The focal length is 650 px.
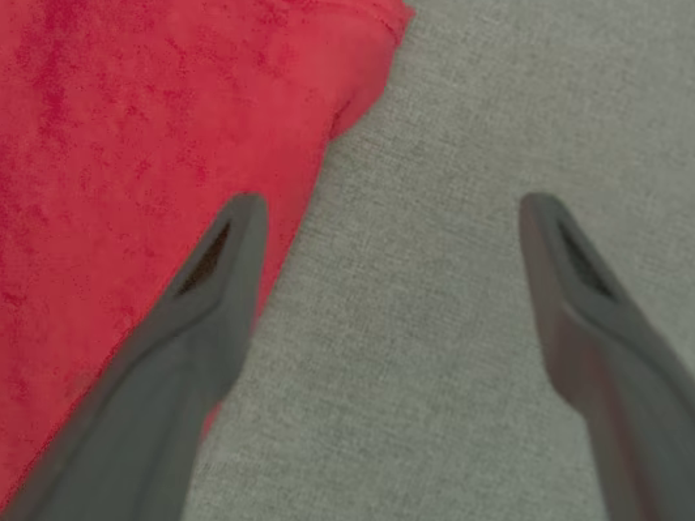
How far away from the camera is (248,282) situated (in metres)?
0.096

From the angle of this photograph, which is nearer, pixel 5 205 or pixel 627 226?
pixel 5 205

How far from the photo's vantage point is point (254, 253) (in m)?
0.099

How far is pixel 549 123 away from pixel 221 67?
12.1 centimetres

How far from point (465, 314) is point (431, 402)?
33mm

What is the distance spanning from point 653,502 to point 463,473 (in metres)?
0.178

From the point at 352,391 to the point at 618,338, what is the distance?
15.4cm

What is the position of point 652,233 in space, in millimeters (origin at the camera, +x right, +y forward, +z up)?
(118, 241, 11)

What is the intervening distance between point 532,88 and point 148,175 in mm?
141

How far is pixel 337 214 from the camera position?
0.220 meters

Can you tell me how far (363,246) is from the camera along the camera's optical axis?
222mm

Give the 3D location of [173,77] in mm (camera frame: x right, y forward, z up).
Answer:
(-58, 209, 61)

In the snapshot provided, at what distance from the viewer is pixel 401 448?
23.0 cm

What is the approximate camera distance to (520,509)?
241 mm

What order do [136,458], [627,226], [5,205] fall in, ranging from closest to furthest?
[136,458] → [5,205] → [627,226]

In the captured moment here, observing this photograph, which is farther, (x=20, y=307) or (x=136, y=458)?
(x=20, y=307)

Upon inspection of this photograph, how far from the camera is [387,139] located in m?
0.221

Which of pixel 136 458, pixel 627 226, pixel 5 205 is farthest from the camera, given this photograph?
pixel 627 226

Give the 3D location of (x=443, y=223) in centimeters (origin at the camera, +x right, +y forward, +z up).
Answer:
(3.4, 22.6, 1.4)

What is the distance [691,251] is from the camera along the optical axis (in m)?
0.244

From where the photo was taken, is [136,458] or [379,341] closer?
[136,458]

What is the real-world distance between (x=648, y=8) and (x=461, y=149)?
101 millimetres

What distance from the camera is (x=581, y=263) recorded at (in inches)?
3.55
